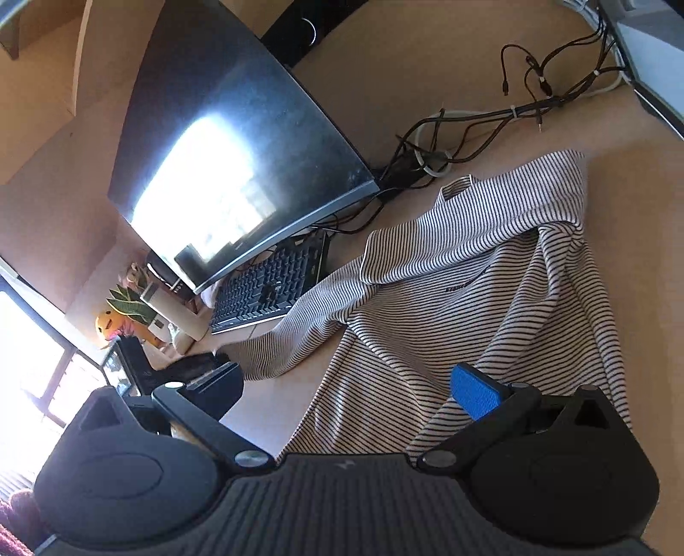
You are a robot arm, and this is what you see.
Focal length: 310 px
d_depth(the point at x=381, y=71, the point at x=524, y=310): 24.0 centimeters
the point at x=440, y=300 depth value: 29.9 centimeters
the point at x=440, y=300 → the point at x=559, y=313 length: 12.2 centimeters
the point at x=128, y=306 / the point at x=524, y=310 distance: 141.1 centimeters
